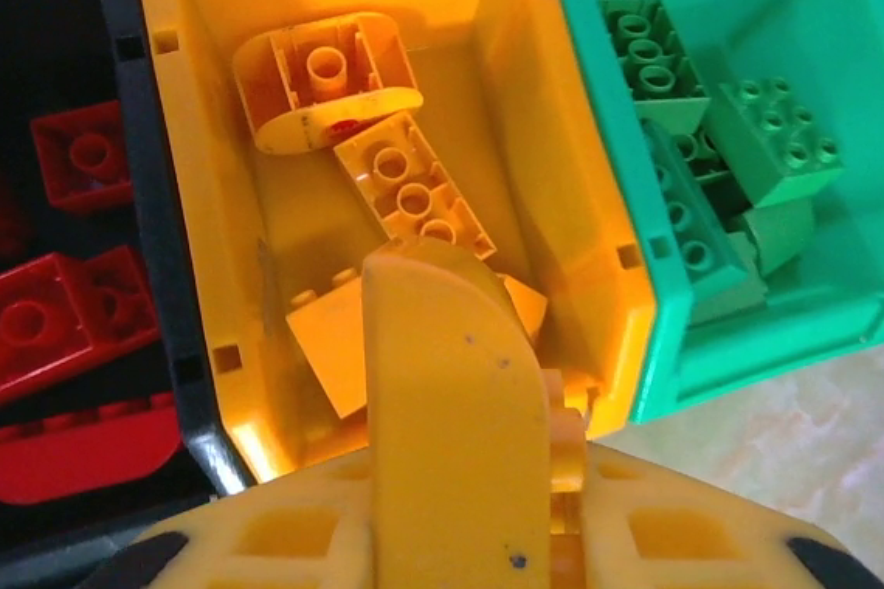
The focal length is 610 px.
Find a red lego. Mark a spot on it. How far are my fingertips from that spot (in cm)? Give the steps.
Where the fingertips would meet: at (481, 434), depth ~ 9.5 cm
Red lego: at (79, 143), depth ~ 21.2 cm
Ahead = object depth - fingertip depth = 21.2 - 9.5 = 11.7 cm
Right of the fingertips ~ -13.9 cm
Down from the fingertips ~ -6.5 cm
Straight-line distance = sqrt(ahead**2 + right**2 + down**2) = sqrt(11.7**2 + (-13.9)**2 + (-6.5)**2) = 19.3 cm
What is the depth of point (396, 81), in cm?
23.0
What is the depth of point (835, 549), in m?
0.061
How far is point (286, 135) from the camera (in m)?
0.218
